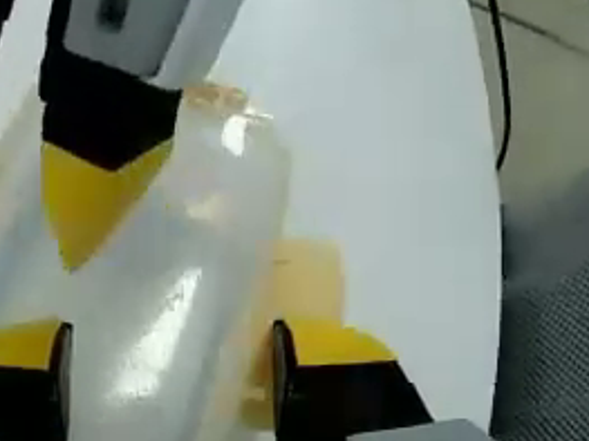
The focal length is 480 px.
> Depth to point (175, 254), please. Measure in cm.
22.6 cm
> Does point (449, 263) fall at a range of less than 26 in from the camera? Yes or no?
Yes
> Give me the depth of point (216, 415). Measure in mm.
200 mm
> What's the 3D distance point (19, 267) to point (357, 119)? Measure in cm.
21.3 cm
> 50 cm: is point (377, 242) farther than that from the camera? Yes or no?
No
